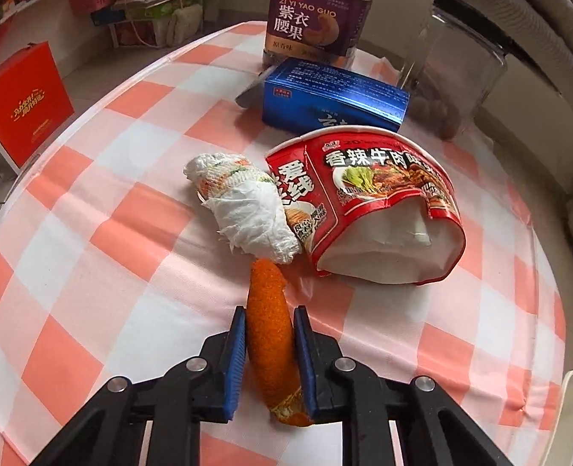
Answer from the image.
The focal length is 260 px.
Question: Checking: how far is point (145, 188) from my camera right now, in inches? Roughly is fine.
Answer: about 6 inches

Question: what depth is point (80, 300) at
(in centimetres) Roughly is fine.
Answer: about 12 centimetres

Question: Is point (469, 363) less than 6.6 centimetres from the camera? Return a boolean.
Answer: false

